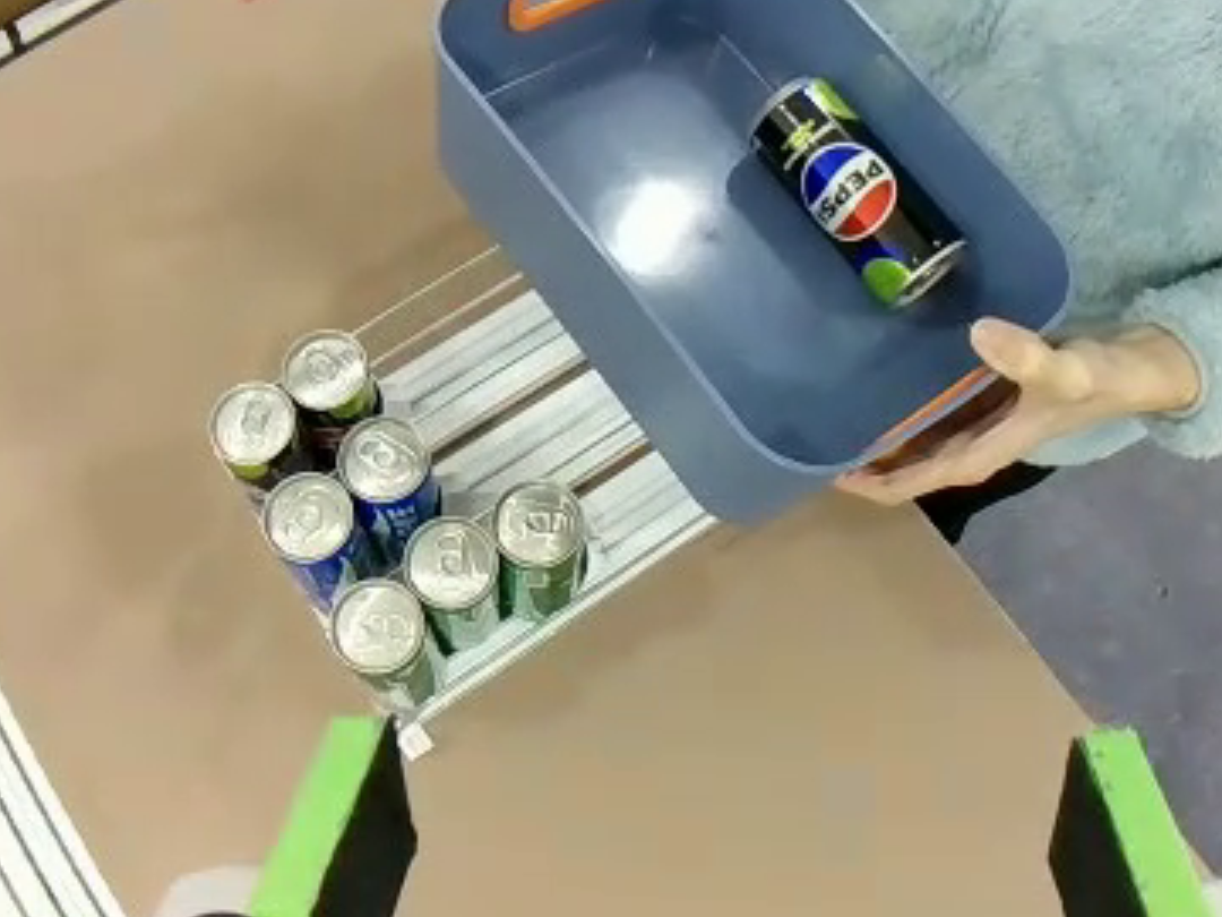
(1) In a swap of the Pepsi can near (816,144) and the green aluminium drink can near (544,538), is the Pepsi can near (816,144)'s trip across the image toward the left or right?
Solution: left
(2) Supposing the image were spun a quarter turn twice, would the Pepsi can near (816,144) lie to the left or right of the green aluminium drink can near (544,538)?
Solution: left
